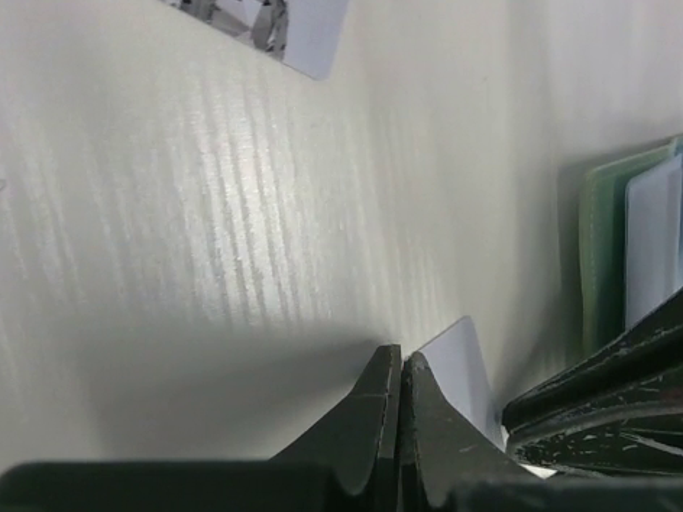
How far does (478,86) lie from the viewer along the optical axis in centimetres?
15.7

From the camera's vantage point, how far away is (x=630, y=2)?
19.2 cm

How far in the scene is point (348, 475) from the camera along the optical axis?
0.07m

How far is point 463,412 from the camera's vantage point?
0.17 meters

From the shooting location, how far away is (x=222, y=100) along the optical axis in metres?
0.12

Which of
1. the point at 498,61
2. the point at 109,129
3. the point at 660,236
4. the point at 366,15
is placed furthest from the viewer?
the point at 660,236

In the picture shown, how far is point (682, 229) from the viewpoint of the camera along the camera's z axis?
0.702ft

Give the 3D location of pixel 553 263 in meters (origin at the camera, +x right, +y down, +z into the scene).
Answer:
(0.072, 0.003, 0.185)

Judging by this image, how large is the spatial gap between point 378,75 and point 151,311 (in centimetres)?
7.6

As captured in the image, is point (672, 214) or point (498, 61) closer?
point (498, 61)

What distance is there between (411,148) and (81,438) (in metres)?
0.10

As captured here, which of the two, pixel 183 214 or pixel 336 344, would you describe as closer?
pixel 183 214

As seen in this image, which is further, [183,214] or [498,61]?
[498,61]

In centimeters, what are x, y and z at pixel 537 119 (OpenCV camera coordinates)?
(6.1, -4.2, 17.3)

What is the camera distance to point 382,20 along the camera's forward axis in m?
0.14

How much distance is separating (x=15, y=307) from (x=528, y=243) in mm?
139

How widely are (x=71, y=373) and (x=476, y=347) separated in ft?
0.36

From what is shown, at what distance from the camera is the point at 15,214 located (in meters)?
0.10

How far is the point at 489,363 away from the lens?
17.4 centimetres

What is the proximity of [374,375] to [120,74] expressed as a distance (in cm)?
7.6

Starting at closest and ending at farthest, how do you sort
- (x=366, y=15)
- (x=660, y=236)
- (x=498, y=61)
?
(x=366, y=15) → (x=498, y=61) → (x=660, y=236)

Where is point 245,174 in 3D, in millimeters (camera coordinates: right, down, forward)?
(-20, -17, 123)

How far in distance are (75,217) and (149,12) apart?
1.58 inches
